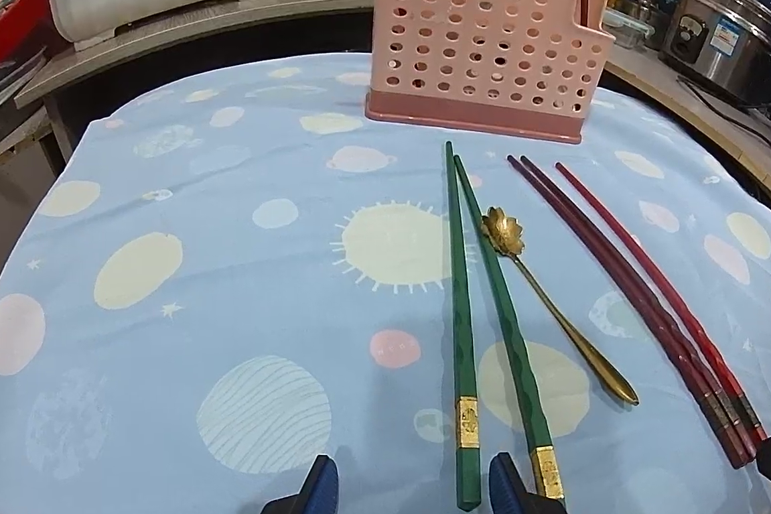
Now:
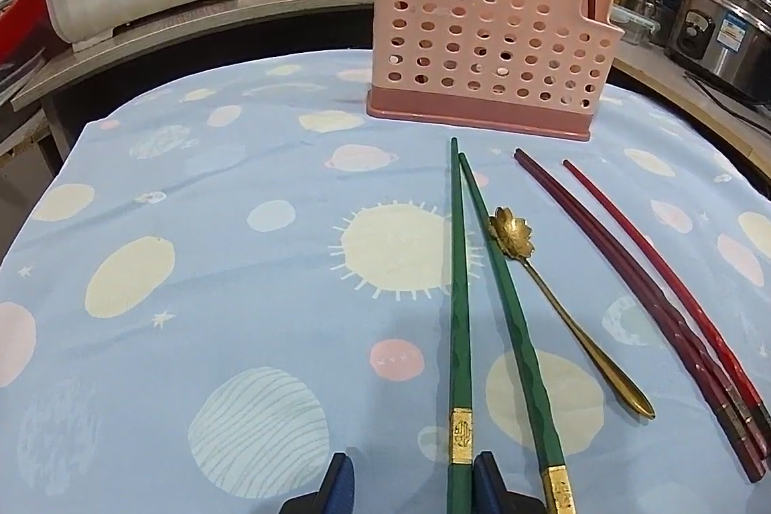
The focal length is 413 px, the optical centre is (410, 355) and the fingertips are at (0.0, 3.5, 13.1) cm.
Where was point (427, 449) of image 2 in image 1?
[423, 430]
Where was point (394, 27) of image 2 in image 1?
[393, 33]
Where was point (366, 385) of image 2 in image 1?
[366, 373]
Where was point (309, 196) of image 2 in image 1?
[311, 195]
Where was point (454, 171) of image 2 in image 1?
[450, 173]
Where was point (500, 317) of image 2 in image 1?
[491, 310]
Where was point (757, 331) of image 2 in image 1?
[741, 327]
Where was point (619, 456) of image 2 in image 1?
[604, 440]
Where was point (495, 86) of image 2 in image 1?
[489, 90]
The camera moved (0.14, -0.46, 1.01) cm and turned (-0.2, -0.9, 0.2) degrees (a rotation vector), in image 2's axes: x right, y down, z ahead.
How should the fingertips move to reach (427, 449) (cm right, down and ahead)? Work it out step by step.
Match in image 1: (423, 430)
Lens distortion: small
With the camera's turn undone = (423, 430) rotated by (0.2, 0.9, -0.2) degrees = (430, 429)
Shift in y = 429 − 449 = -20 px
Pixels from centre = 429 − 355 = 74 px
Depth = (focal length × move down − pixels from centre × move ahead) / shift = (413 × (-0.46) − 74 × 1.01) / (-20) = (-189.98 − 74.74) / (-20) = -264.72 / (-20) = 13.2 cm
Right of the camera = (x − centre x) × depth / focal length = (427 − 410) × 13.2 / 413 = 0.5 cm
Down from the camera = (y − centre y) × depth / focal length = (449 − 355) × 13.2 / 413 = 3.0 cm
Offset = (right, down, depth) − fingertips = (0.5, 3.0, 13.2) − (0.0, 3.5, 13.1) = (0.5, -0.5, 0.1) cm
Between the fingers? yes
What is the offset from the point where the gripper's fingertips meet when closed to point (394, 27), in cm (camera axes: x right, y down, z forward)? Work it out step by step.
Match in image 1: (393, 33)
Lens distortion: too large to triangulate
Depth ≈ 21.3 cm
Right of the camera ≈ -1.1 cm
Down from the camera ≈ -22.1 cm
Offset = (right, down, depth) − fingertips = (-1.1, -22.1, 21.3) − (0.0, 3.5, 13.1) = (-1.1, -25.6, 8.2) cm
Between the fingers? no
